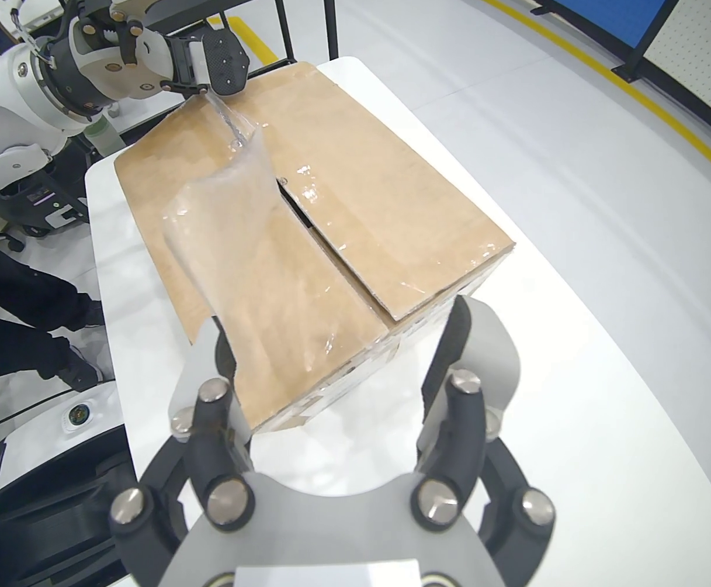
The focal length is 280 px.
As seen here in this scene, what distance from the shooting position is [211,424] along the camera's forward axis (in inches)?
2.85

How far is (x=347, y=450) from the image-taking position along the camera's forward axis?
311mm

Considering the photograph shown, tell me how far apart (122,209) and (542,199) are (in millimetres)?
1470

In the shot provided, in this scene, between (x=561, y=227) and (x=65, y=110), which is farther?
(x=561, y=227)

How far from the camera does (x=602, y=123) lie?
1.423 meters

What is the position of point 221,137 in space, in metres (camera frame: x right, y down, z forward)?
(-0.125, -0.142, 0.252)

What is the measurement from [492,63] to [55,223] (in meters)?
2.408

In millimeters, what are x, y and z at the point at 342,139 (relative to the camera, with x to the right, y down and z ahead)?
(-14, -138, 255)

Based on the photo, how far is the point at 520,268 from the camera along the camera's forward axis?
0.386m

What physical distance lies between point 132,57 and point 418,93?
67.18 inches

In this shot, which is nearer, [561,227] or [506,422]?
[506,422]

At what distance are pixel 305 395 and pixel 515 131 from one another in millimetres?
1728

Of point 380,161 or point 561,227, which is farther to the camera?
point 561,227

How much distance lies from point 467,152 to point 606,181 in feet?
2.125

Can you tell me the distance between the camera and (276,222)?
0.707 feet

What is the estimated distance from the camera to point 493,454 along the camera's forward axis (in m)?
0.079

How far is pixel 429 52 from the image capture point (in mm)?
1703

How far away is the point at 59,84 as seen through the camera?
211mm

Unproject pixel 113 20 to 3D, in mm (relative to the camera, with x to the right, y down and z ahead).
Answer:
(-175, -200, 177)

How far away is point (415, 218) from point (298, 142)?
0.432 feet

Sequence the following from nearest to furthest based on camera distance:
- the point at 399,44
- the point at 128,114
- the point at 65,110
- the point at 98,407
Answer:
the point at 65,110
the point at 98,407
the point at 128,114
the point at 399,44

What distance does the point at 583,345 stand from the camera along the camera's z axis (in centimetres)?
34.3

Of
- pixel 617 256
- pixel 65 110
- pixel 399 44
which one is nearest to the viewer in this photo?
pixel 65 110
